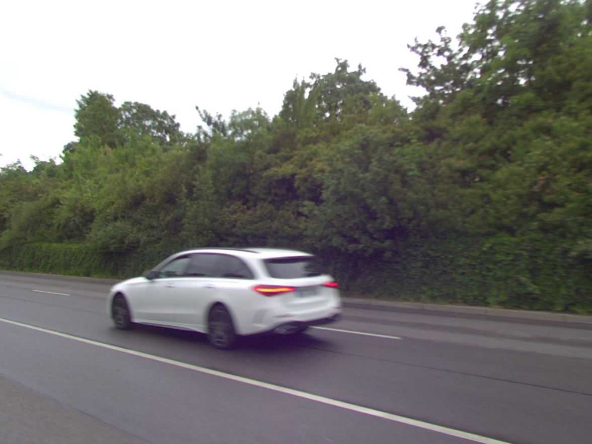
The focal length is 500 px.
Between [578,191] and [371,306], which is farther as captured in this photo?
[578,191]

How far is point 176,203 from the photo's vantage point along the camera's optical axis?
2123cm

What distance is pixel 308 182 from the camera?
1505 centimetres

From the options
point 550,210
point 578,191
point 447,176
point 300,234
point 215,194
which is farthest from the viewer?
point 215,194

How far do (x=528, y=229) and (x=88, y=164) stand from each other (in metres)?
28.0

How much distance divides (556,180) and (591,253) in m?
1.71

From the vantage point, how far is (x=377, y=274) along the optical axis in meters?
7.09

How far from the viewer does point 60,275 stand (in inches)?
947

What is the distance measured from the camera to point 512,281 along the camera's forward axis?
10.4 meters

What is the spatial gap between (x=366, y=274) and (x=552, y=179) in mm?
6242

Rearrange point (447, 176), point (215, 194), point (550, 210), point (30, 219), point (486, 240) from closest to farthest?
1. point (550, 210)
2. point (486, 240)
3. point (447, 176)
4. point (215, 194)
5. point (30, 219)

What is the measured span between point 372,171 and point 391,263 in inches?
93.2

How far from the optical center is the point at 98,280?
70.1ft

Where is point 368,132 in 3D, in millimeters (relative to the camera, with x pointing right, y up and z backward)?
(2210, 2611, -15223)

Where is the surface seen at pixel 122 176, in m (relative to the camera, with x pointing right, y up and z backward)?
(-8.73, 2.23, -25.45)

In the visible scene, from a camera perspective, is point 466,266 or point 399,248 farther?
point 399,248

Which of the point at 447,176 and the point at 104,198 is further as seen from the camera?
the point at 104,198

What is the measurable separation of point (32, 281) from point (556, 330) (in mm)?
21381

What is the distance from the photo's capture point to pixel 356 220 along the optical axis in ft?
41.3

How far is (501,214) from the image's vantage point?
11.1 metres

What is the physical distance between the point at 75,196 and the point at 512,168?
22.5 metres

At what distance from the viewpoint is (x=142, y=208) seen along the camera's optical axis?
2070 centimetres

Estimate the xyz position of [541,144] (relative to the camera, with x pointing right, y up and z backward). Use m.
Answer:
(5.29, 1.62, -10.80)
